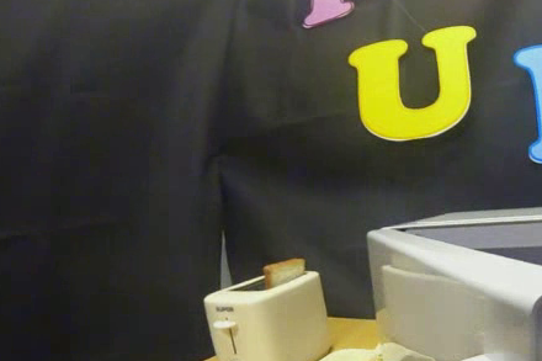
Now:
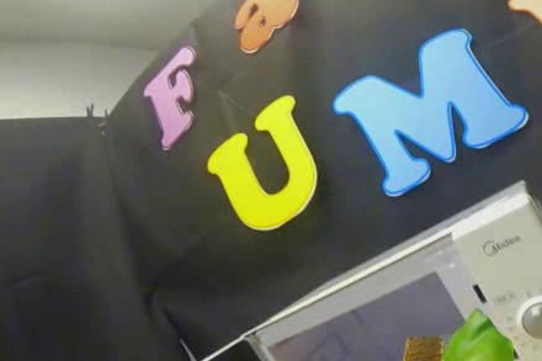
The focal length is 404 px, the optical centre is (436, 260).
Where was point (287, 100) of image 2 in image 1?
[468, 31]
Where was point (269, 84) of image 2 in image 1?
[452, 10]
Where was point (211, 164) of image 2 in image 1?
[354, 56]
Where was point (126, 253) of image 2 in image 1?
[205, 114]
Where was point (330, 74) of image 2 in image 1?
[520, 28]
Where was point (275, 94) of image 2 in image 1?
[456, 21]
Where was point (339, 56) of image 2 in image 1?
[535, 17]
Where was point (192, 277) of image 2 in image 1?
[266, 163]
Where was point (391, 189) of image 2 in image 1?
[536, 154]
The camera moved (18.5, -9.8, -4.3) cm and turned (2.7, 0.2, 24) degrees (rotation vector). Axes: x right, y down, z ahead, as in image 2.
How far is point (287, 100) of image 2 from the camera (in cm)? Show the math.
In image 1: (468, 31)
Lens distortion: too large to triangulate
Depth ≈ 86.0 cm
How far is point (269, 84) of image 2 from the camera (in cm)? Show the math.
In image 1: (452, 10)
Lens distortion: too large to triangulate
Depth ≈ 86.6 cm
